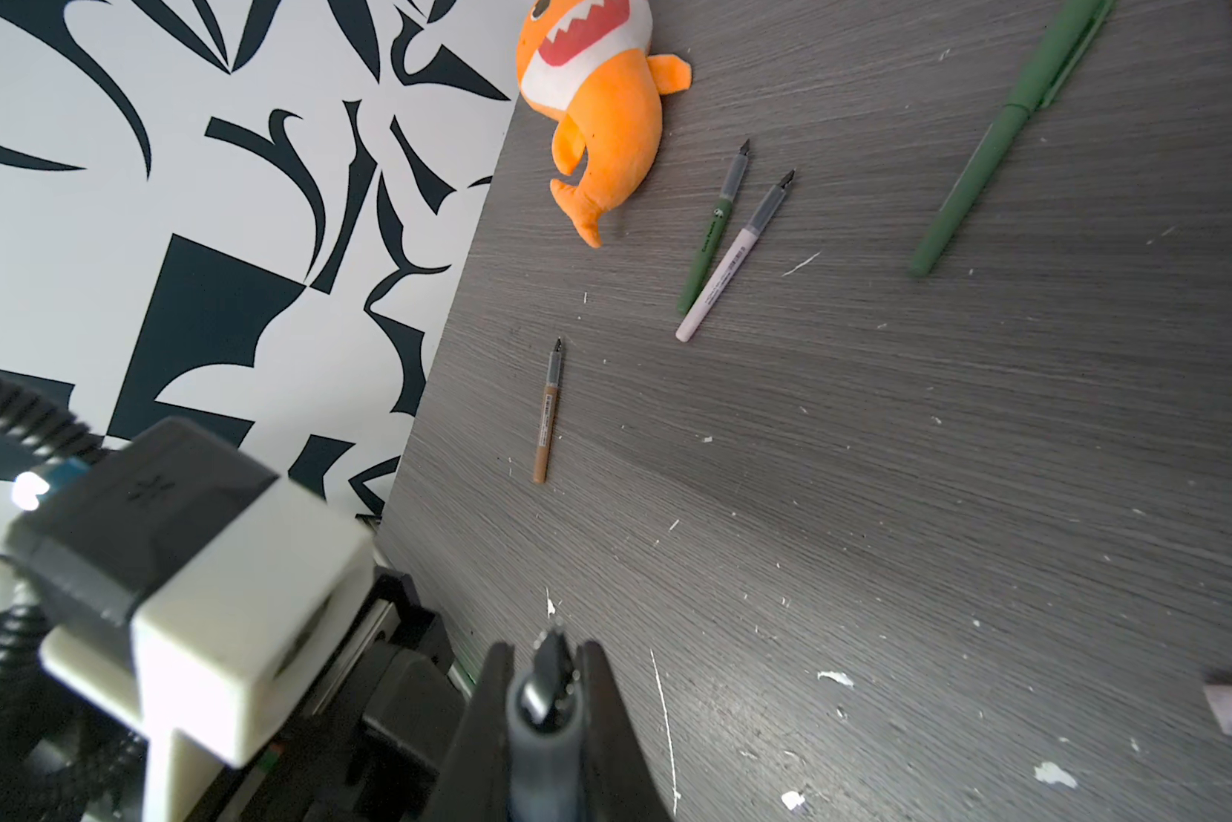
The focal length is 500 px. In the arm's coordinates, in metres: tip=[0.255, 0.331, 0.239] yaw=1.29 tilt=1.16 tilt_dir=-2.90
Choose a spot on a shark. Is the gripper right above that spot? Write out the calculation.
Shark: pixel (596, 85)
Going straight down, the gripper lands at: (908, 648)
Error right in the image: about -0.088 m
Error up in the image: about 0.384 m
Image right, in the arm's axes = (cos(yaw), sin(yaw)) = (cos(1.29), sin(1.29)) = (0.277, 0.961)
Image up, in the arm's axes = (-sin(yaw), cos(yaw)) = (-0.961, 0.277)
Move = error right * image right + error up * image up = -0.088 * (0.277, 0.961) + 0.384 * (-0.961, 0.277) = (-0.393, 0.022) m
Goal = tip + move = (0.255, 0.331) + (-0.393, 0.022) = (-0.138, 0.353) m
Distance to move = sqrt((-0.393)^2 + 0.022^2) = 0.394 m
Lined up (within 0.02 m)? 0.394 >= 0.02, so no
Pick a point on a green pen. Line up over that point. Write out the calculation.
Green pen: pixel (715, 229)
Going straight down, the gripper lands at: (908, 648)
Error right in the image: about -0.042 m
Error up in the image: about 0.248 m
Image right, in the arm's axes = (cos(yaw), sin(yaw)) = (cos(1.29), sin(1.29)) = (0.277, 0.961)
Image up, in the arm's axes = (-sin(yaw), cos(yaw)) = (-0.961, 0.277)
Move = error right * image right + error up * image up = -0.042 * (0.277, 0.961) + 0.248 * (-0.961, 0.277) = (-0.250, 0.028) m
Goal = tip + move = (0.255, 0.331) + (-0.250, 0.028) = (0.005, 0.359) m
Distance to move = sqrt((-0.250)^2 + 0.028^2) = 0.252 m
Lined up before the move (within 0.02 m)? 0.252 >= 0.02, so no
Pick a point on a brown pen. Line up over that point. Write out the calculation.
Brown pen: pixel (548, 411)
Going straight down, the gripper lands at: (908, 648)
Error right in the image: about -0.221 m
Error up in the image: about 0.175 m
Image right, in the arm's axes = (cos(yaw), sin(yaw)) = (cos(1.29), sin(1.29)) = (0.277, 0.961)
Image up, in the arm's axes = (-sin(yaw), cos(yaw)) = (-0.961, 0.277)
Move = error right * image right + error up * image up = -0.221 * (0.277, 0.961) + 0.175 * (-0.961, 0.277) = (-0.229, -0.164) m
Goal = tip + move = (0.255, 0.331) + (-0.229, -0.164) = (0.026, 0.167) m
Distance to move = sqrt((-0.229)^2 + (-0.164)^2) = 0.282 m
Lined up before the move (within 0.02 m)? 0.282 >= 0.02, so no
